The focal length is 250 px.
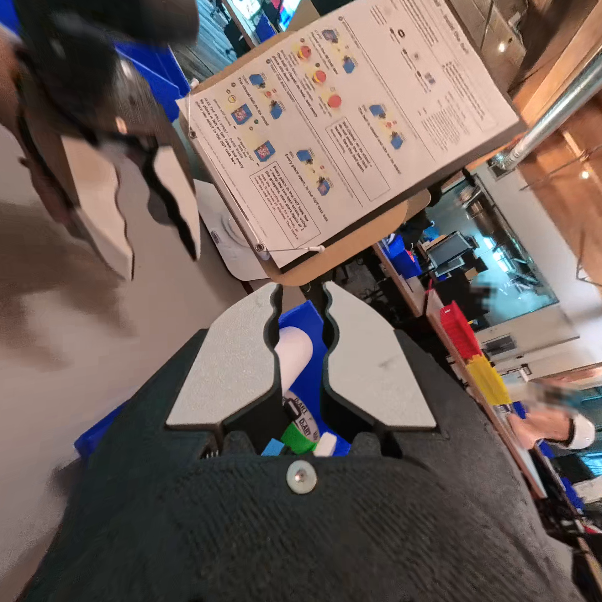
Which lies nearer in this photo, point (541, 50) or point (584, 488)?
point (541, 50)

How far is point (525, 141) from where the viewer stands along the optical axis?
3862mm

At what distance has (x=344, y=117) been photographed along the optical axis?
371 mm

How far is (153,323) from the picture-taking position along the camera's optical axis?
30.3 centimetres

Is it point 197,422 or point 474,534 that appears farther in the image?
point 197,422

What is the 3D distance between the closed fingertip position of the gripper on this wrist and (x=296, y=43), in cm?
43.4

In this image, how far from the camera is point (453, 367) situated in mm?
1691

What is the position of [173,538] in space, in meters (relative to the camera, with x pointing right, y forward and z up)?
(-0.021, 0.042, -0.040)

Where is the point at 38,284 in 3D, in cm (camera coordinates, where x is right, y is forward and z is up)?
(-24.8, 23.8, 1.5)

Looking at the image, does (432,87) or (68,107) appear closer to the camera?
(68,107)

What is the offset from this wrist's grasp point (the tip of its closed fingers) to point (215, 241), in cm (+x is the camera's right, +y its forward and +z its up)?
(-15.2, 30.3, 9.7)

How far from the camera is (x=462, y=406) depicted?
2.66 inches

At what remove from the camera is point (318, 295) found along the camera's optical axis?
1.980 meters

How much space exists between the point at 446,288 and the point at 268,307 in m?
2.612

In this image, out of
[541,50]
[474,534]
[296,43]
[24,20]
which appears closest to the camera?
[474,534]

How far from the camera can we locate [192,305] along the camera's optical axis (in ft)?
1.167

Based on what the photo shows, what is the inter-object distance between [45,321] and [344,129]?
1.394ft

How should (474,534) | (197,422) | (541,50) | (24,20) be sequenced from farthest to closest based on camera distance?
1. (541,50)
2. (24,20)
3. (197,422)
4. (474,534)

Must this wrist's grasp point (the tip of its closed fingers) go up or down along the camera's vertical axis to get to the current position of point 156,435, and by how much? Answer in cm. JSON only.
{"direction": "down", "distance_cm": 4.0}

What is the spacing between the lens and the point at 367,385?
7.3 centimetres

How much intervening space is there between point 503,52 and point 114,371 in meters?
6.940

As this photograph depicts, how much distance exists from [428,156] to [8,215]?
0.506m

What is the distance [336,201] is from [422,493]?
374 millimetres

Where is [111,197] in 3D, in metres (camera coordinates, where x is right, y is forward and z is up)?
(-0.132, 0.176, 0.072)

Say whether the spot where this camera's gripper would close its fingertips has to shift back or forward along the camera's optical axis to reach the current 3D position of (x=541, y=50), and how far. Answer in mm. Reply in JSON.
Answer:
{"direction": "forward", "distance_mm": 2679}

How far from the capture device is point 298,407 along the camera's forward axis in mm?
330

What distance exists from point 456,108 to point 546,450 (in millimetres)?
4985
